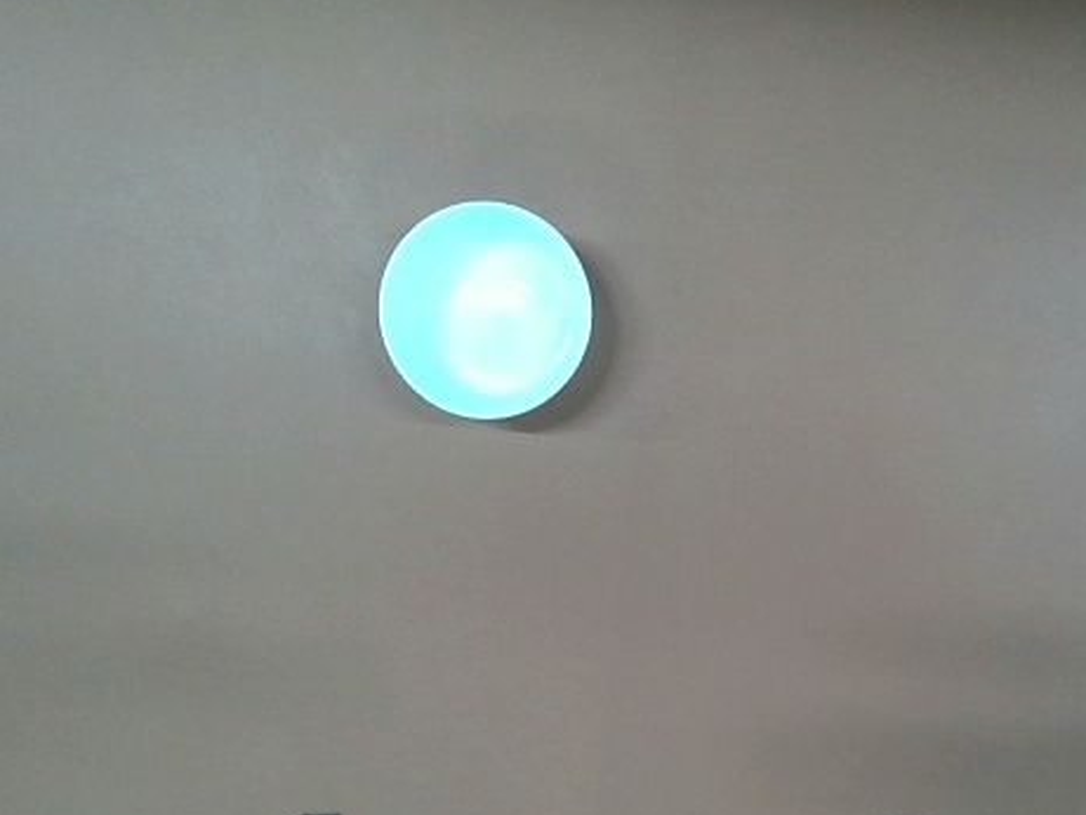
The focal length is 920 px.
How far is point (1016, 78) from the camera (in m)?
0.529
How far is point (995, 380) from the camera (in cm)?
55.1
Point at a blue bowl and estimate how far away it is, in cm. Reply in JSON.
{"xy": [486, 314], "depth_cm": 54.6}
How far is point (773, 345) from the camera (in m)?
0.552
